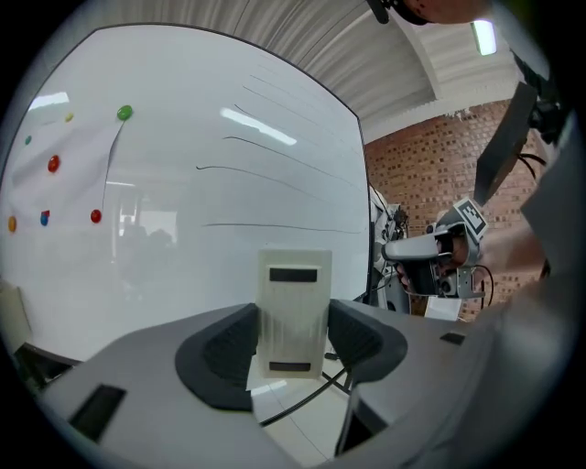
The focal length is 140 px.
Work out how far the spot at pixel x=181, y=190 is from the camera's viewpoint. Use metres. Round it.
About 0.20 m.
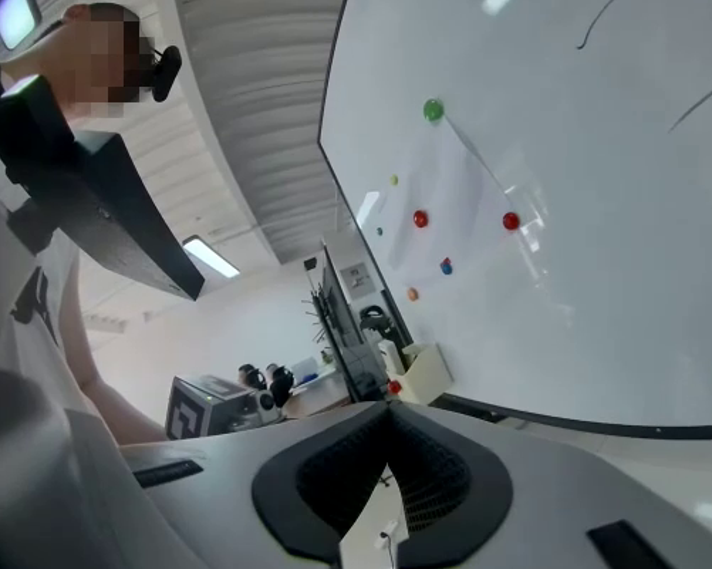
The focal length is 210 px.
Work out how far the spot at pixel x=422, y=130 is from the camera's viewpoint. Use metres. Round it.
About 0.30 m.
